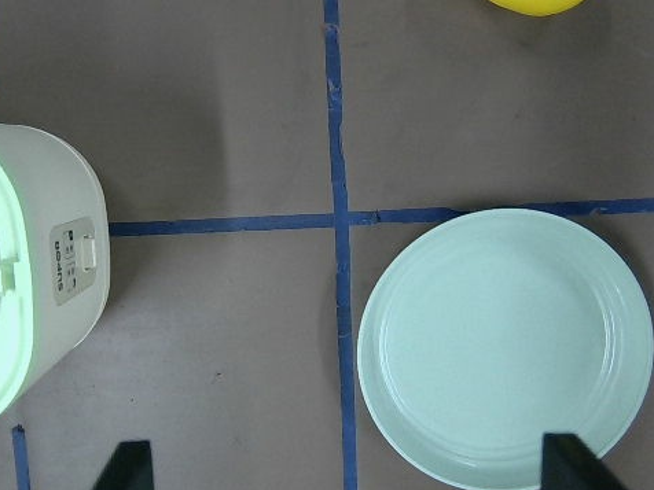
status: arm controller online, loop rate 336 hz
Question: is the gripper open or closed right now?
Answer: the gripper is open.

Question: Would you say the point at pixel (88, 253) or the cooker at pixel (46, 206) is farther from the camera?
Answer: the point at pixel (88, 253)

Question: I want to know how far the spot at pixel (437, 439) is from the camera.
Answer: about 47.1 cm

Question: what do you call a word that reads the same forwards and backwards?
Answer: it's called a palindrome.

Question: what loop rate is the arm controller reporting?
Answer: it's reporting 336 hz.

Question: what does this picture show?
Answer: it shows a pale green plate and part of a white and green appliance on a gray surface marked with blue tape.

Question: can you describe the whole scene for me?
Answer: a gray surface is divided up by lines of blue tape, with a round pale green plate on the right and a white appliance with a small panel partly in view on the left. a bit of something yellow pokes in at the top, and two dark gripper fingers show at the bottom.

